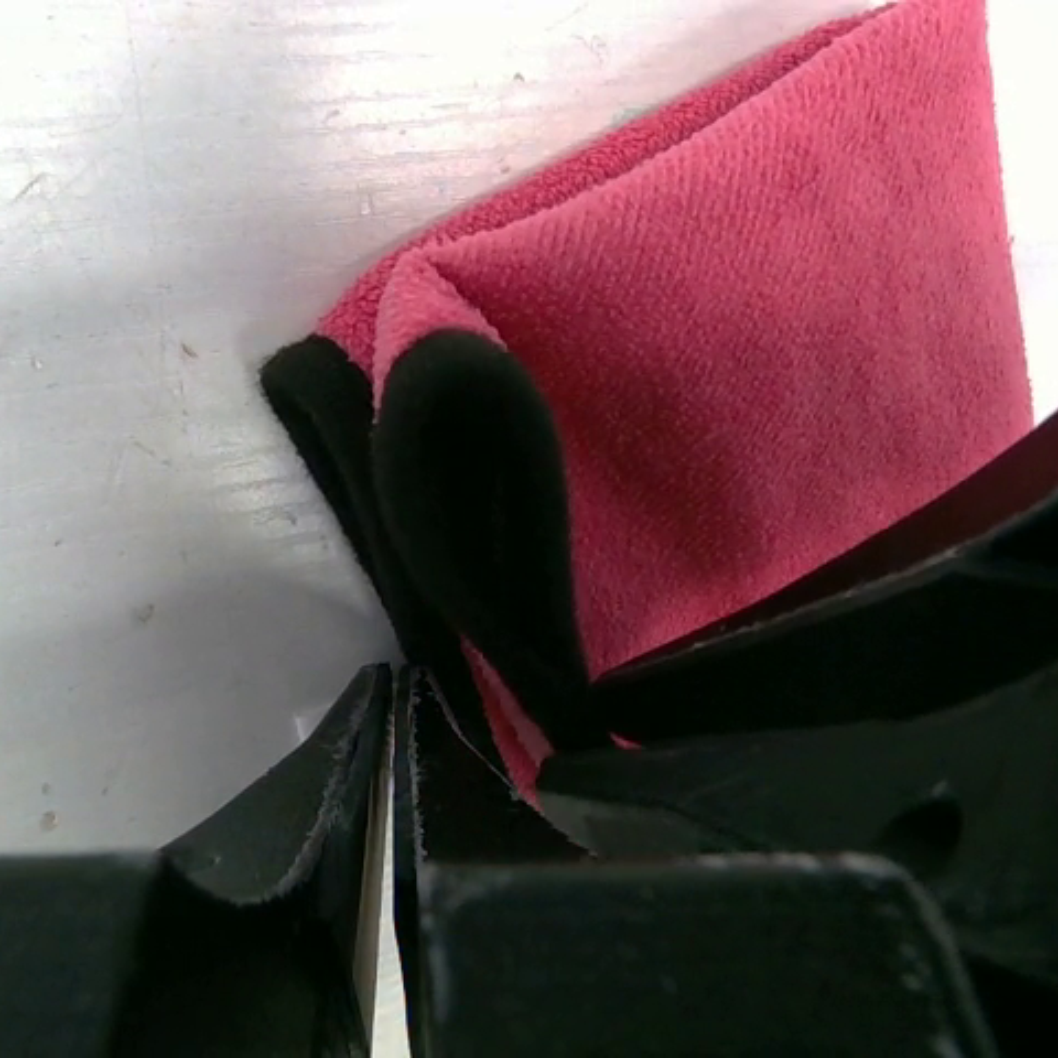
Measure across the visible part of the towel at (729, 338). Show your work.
Physical size ≈ 13.0 cm
Edge pixels: (376, 584), (997, 153)
Size in pixels = √((997 − 376)² + (584 − 153)²) = 756 px
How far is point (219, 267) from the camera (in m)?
0.12
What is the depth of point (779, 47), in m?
0.15
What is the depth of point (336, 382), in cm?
12.6
